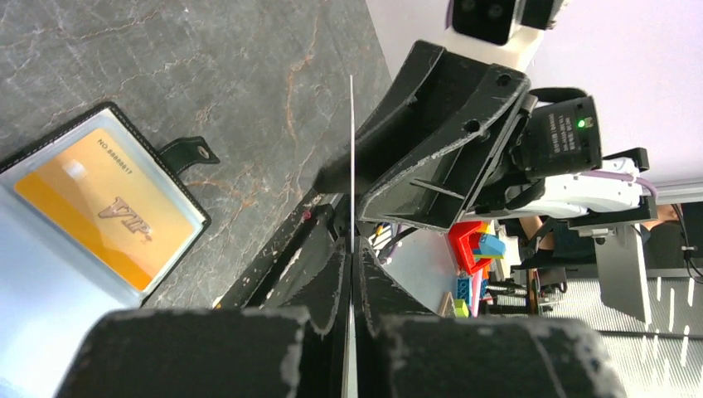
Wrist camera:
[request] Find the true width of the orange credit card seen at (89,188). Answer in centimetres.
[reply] 5.3 centimetres
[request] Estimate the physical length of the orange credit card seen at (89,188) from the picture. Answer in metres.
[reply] 0.084 metres
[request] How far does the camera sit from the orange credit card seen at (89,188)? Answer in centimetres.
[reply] 19.6 centimetres
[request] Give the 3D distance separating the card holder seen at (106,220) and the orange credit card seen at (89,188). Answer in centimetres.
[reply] 1.9 centimetres
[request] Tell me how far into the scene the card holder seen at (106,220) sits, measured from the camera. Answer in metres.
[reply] 0.202 metres
